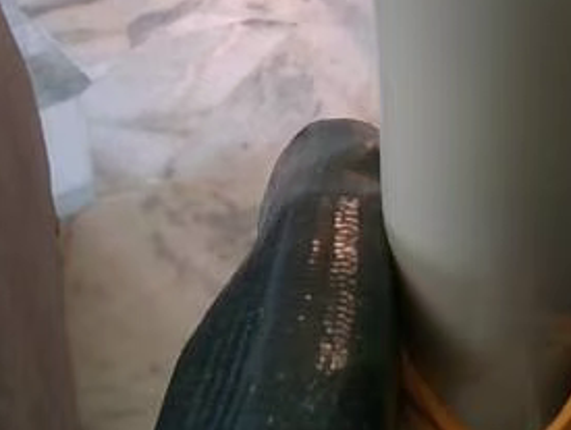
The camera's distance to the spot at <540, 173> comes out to 2.3 in.
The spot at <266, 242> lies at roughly 2.9 in from the camera.
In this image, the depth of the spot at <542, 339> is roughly 2.7 in.
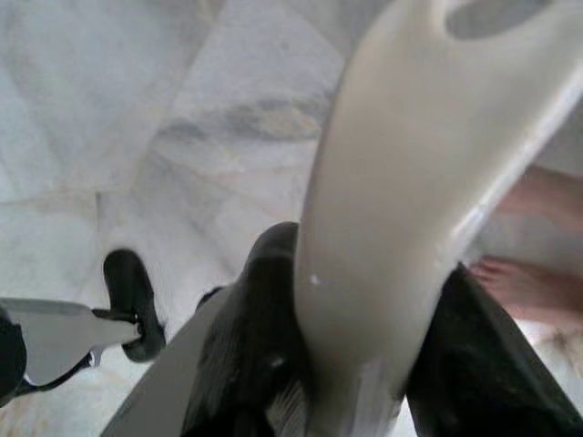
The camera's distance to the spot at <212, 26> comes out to 24.8 in.
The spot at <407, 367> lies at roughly 2.4 in from the camera.
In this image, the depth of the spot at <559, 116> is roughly 3.2 in.
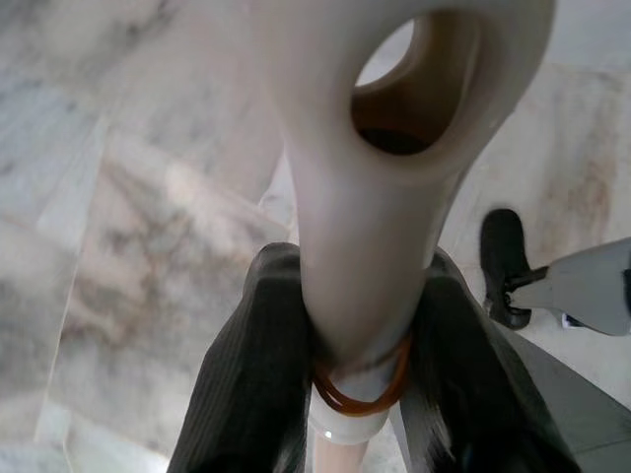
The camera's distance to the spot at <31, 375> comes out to 25.3 in.
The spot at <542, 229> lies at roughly 25.1 in from the camera.
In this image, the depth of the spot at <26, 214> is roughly 25.0 in.
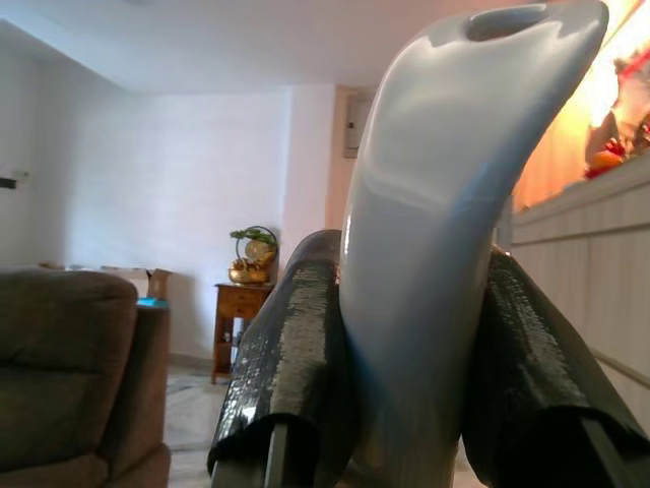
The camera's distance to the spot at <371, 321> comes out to 2.4 in.
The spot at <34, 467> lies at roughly 31.9 in from the camera.
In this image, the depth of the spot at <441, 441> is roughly 2.5 in.
